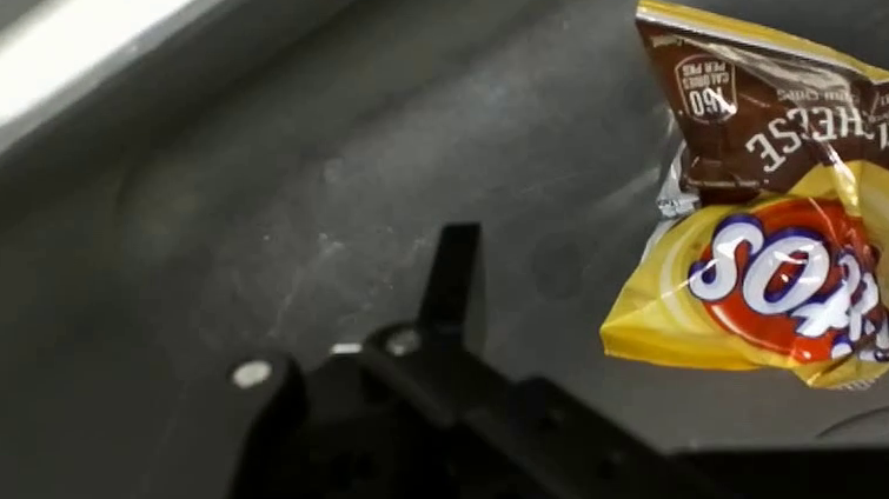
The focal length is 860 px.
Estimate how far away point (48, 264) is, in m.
0.246
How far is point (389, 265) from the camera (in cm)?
30.5
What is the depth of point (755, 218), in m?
0.251
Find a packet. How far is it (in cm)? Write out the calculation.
Pixel: (841, 153)
Edge pixels: (788, 369), (847, 57)
Span in pixels = sqrt((847 - 788)^2 + (369 - 57)^2) = 318 px
Real span ≈ 9.3 cm
Distance = focal length * real span / span in pixels = 860 * 9.3 / 318 = 25.2 cm
